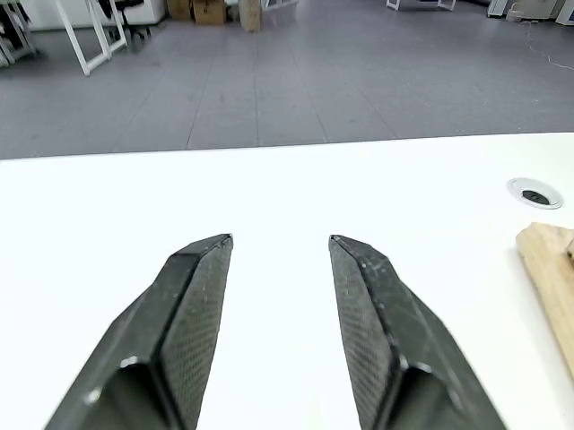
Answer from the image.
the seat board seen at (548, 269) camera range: 8.1 inches.
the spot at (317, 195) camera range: 12.3 inches.
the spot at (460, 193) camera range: 12.4 inches.
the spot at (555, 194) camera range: 12.2 inches.
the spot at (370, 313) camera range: 2.4 inches.
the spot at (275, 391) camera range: 6.6 inches.
